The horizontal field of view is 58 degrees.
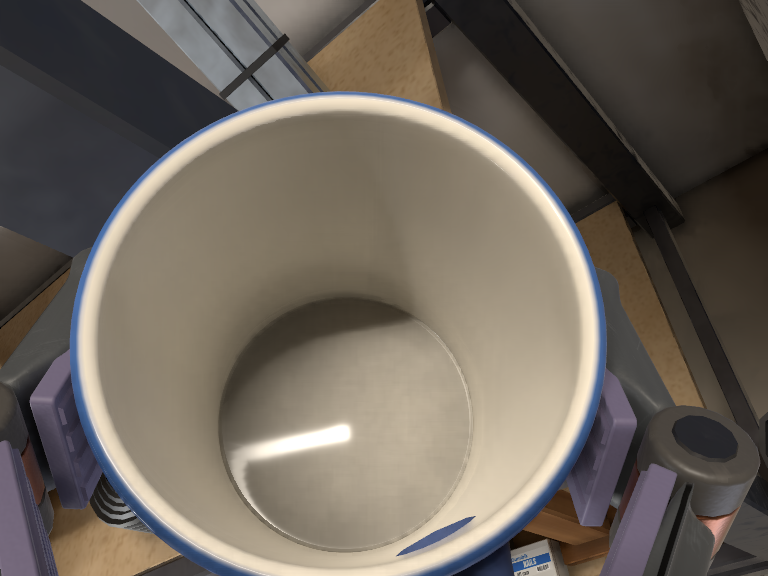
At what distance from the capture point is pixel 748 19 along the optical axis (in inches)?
35.46

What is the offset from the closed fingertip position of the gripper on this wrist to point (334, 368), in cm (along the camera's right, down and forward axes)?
(-0.6, 1.5, 5.5)

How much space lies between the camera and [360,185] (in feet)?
0.459

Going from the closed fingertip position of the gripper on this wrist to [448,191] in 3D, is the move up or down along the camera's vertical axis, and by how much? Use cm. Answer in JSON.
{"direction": "up", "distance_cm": 2.6}

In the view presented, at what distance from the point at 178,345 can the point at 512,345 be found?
0.227 ft

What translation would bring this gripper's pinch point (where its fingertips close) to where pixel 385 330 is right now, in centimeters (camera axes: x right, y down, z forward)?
(0.8, 0.5, 6.0)

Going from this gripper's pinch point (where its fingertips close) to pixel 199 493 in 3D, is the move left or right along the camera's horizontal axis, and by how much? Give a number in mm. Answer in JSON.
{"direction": "left", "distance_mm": 26}

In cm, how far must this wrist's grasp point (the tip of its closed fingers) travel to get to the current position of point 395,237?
3.1

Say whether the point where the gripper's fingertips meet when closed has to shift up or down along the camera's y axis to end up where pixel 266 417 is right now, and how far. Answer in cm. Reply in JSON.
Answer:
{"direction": "down", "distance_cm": 2.7}

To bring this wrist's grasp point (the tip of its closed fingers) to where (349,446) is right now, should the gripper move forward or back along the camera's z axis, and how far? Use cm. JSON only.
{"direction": "forward", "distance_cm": 4.8}

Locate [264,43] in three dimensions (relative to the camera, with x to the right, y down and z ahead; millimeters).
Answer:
(-118, -241, 684)

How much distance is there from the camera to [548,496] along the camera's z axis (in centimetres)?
9.6

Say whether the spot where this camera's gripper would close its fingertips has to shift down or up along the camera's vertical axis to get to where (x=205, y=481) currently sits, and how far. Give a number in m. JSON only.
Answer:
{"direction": "down", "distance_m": 0.032}

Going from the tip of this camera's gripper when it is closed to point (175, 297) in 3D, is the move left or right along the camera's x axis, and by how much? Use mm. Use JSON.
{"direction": "left", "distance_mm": 33}

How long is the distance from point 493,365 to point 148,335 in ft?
0.255

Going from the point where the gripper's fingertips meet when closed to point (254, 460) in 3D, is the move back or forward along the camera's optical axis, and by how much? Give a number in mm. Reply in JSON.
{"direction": "forward", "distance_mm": 45}

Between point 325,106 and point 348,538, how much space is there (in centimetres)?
11.1

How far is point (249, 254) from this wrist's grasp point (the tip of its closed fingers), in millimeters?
32

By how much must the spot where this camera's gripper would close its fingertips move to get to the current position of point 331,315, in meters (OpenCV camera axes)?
(-0.008, 0.000, 0.060)

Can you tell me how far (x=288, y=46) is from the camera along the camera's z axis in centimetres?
71.3
